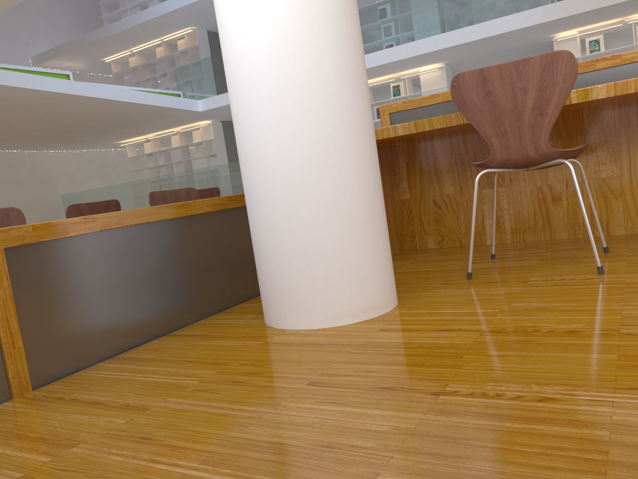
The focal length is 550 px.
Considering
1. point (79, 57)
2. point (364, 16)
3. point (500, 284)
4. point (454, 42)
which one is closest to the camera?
point (500, 284)

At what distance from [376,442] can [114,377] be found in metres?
0.81

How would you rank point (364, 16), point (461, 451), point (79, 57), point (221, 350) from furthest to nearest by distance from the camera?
point (79, 57), point (364, 16), point (221, 350), point (461, 451)

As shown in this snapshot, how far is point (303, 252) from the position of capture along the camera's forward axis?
155 centimetres

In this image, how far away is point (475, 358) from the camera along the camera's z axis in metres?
1.14

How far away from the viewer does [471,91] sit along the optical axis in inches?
71.6

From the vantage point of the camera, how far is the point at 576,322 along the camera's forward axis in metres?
1.28

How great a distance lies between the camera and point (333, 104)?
1.52 m

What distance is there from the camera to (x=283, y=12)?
1477 mm

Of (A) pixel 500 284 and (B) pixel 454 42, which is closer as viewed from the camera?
(A) pixel 500 284

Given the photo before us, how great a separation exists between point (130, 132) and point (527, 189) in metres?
11.2

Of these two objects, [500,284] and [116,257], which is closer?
[116,257]

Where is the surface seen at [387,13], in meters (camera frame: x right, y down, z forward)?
(1.08, -3.59, 8.77)

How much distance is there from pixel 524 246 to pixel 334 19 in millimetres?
1422

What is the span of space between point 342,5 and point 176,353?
3.52 feet

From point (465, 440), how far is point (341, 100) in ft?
3.28

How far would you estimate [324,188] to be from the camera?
152 cm

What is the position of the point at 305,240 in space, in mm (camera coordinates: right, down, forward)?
(-37, 3, 1541)

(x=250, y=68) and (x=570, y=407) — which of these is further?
(x=250, y=68)

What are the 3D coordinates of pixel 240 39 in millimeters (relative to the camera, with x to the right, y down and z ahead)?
(-216, -553, 1530)

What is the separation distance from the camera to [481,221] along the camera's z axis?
104 inches

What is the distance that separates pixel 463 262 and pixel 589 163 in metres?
0.73

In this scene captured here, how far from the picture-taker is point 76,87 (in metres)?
8.70
